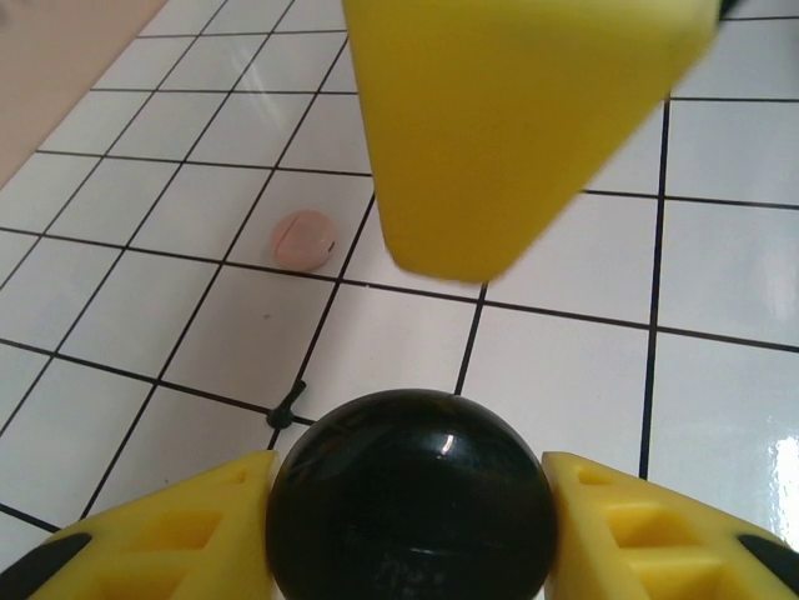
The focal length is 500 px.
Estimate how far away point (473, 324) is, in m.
0.308
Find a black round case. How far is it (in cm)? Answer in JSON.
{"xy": [410, 494], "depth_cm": 7.3}
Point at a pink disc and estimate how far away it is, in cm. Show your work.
Position in the image: (303, 238)
Opposite edges: (269, 240), (337, 240)
Size in pixels = 337 - 269 = 68 px
Real size ≈ 4.9 cm
Depth = focal length * real size / size in pixels = 500 * 4.9 / 68 = 36.0 cm
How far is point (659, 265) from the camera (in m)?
0.301
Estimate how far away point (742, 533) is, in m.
0.062
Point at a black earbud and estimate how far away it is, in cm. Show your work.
Position in the image: (289, 408)
Opposite edges: (272, 426), (304, 390)
Size in pixels = sqrt((304 - 272)^2 + (426 - 390)^2) = 48 px
Real size ≈ 2.9 cm
Depth = focal length * real size / size in pixels = 500 * 2.9 / 48 = 30.2 cm
